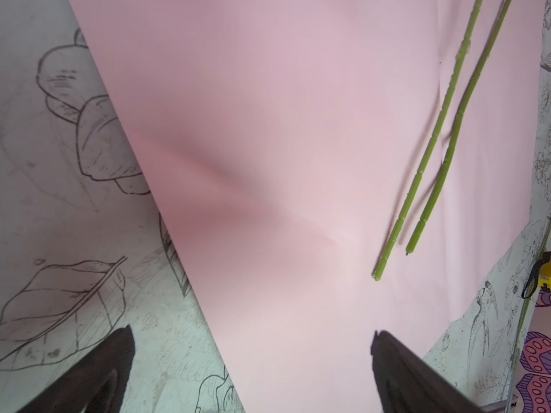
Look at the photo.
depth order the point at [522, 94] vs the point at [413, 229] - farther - The point at [522, 94].
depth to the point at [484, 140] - 306 mm.
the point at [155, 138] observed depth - 106 mm.
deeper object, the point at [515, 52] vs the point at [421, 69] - The point at [515, 52].
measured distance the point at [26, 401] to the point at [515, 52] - 511 mm.
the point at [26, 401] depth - 92 mm.
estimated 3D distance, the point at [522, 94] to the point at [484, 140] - 113 mm.
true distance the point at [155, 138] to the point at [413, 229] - 236 mm.
